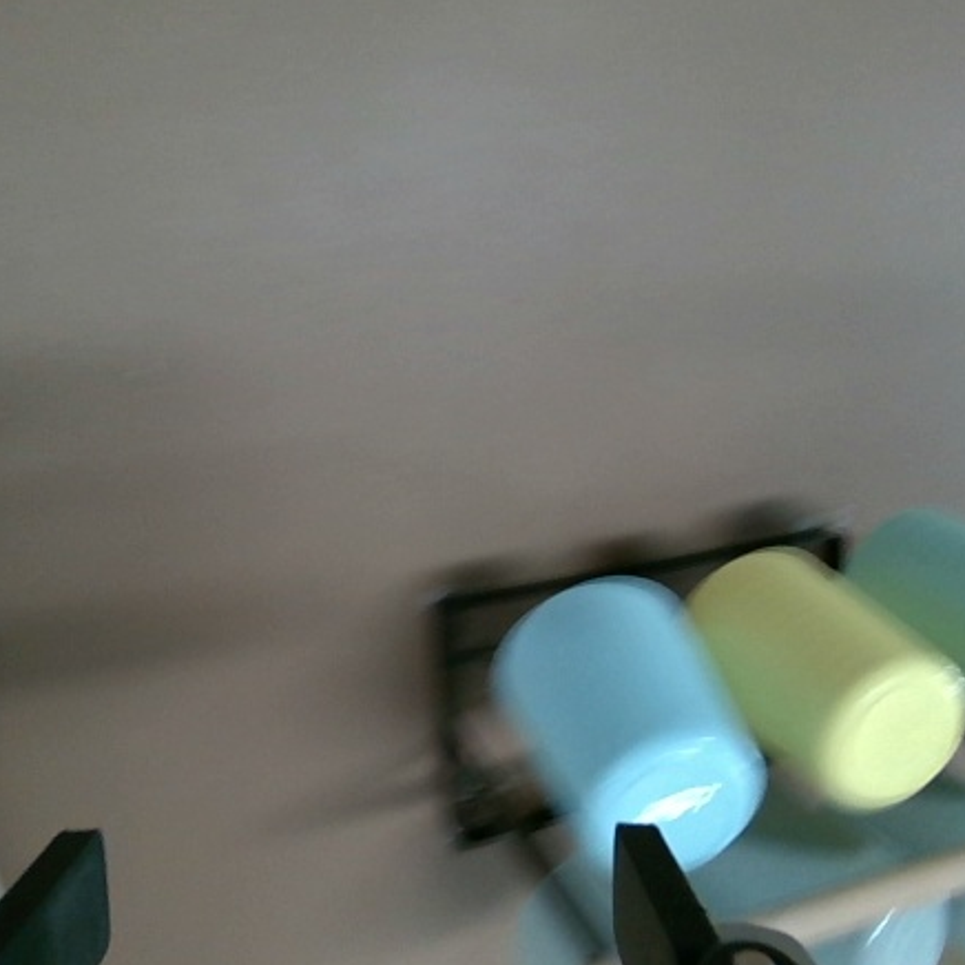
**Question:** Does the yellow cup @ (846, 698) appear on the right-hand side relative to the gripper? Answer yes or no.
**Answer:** Yes.

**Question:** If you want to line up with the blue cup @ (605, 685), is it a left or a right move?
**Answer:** Right.

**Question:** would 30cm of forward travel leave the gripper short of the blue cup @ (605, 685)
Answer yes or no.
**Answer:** No.

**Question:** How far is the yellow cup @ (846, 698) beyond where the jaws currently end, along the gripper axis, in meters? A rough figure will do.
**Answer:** Approx. 0.12m.

